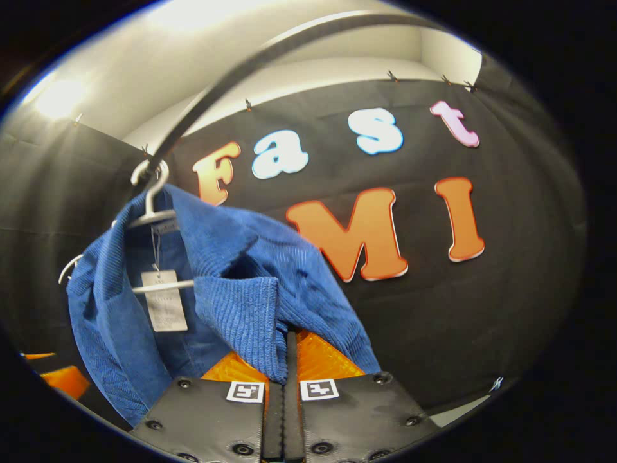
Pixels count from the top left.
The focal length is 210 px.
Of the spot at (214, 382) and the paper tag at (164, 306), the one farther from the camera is the paper tag at (164, 306).
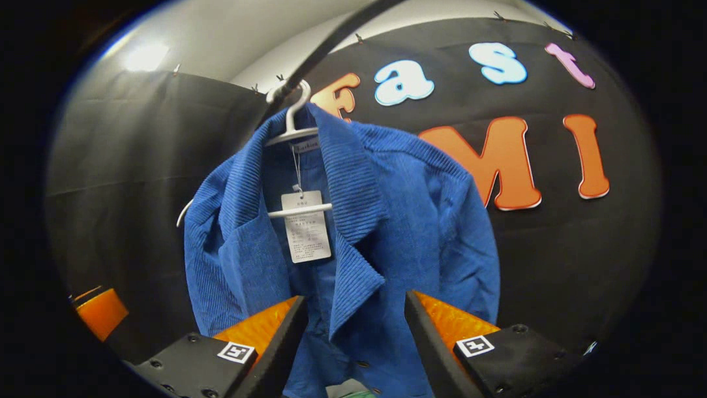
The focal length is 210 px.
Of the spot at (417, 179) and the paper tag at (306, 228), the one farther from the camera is the paper tag at (306, 228).
